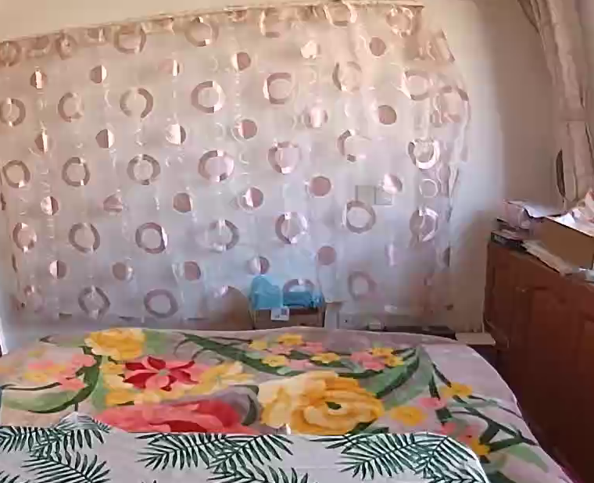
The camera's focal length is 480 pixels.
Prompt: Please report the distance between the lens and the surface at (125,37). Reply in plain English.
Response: The camera sees the surface at (125,37) at a depth of 207.4 centimetres.

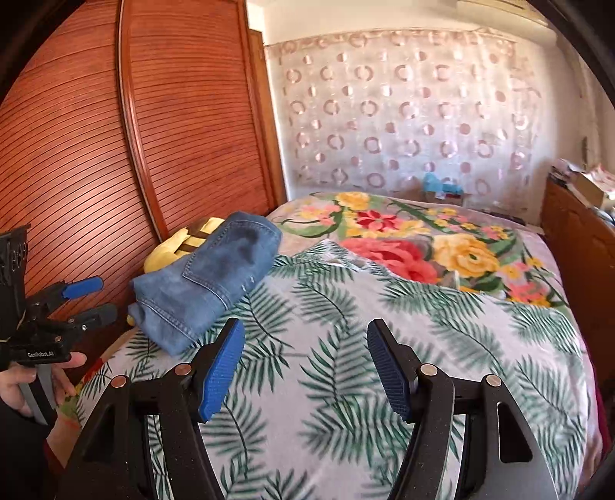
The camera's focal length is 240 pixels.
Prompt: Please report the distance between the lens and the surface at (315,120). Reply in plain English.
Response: The camera sees the surface at (315,120) at a depth of 180.8 centimetres.

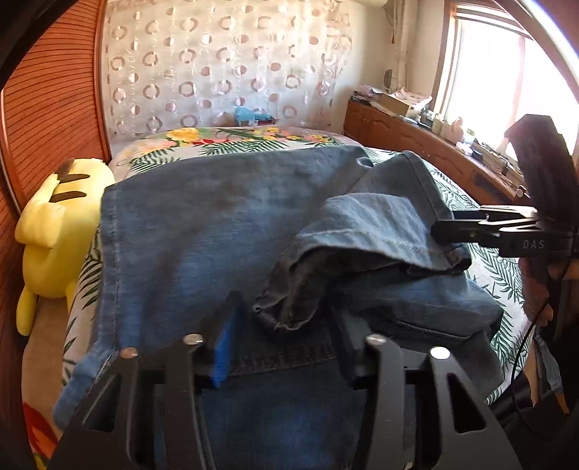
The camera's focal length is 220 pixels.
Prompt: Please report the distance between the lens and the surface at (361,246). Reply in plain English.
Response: The camera sees the surface at (361,246) at a depth of 10.1 centimetres.

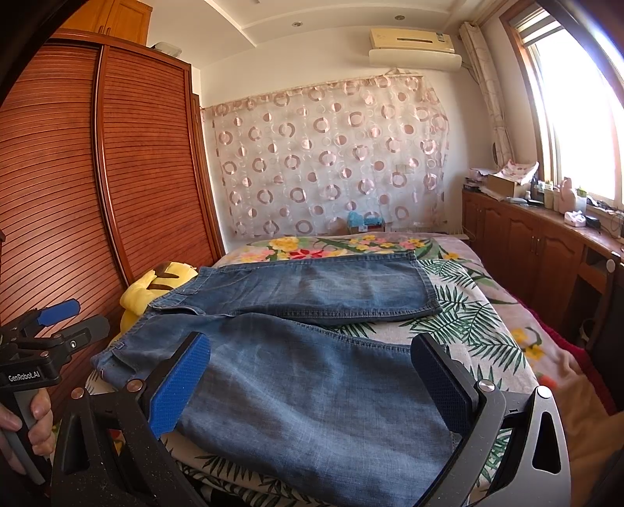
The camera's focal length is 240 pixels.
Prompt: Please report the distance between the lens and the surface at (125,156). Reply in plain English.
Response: The camera sees the surface at (125,156) at a depth of 78.4 centimetres.

